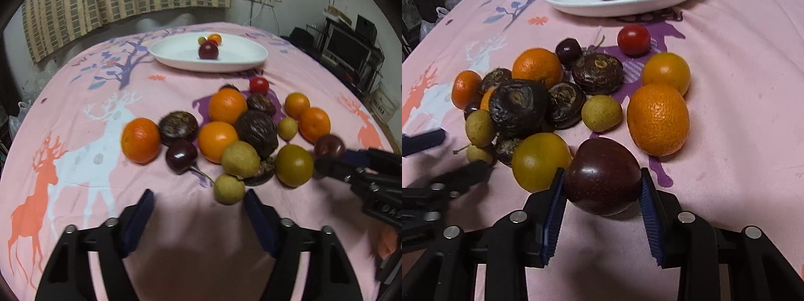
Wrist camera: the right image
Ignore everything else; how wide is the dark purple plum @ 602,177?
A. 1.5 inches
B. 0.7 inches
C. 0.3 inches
A
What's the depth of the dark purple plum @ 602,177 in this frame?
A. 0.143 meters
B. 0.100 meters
B
